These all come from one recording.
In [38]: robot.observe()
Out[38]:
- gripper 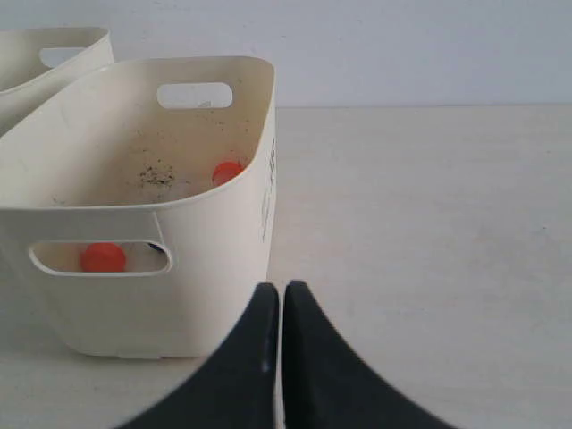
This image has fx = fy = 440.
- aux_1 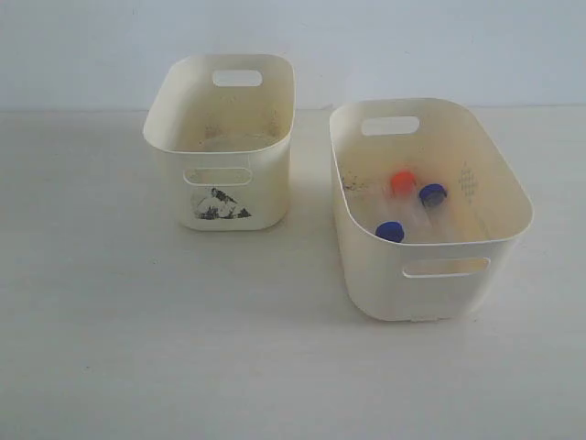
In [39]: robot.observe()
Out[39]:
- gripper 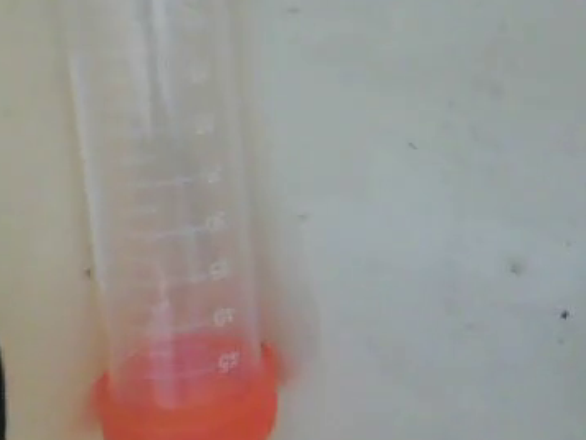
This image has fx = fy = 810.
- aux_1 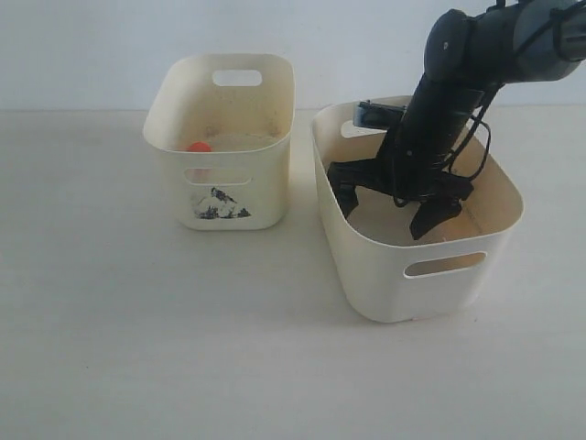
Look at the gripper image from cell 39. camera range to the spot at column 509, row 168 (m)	0.136
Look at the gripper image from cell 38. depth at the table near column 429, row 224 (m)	0.423
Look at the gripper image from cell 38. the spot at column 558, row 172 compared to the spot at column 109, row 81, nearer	spot at column 109, row 81
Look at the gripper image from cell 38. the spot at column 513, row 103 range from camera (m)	0.629
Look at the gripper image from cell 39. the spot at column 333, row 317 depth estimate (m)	0.147
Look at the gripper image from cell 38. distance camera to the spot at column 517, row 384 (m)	0.286
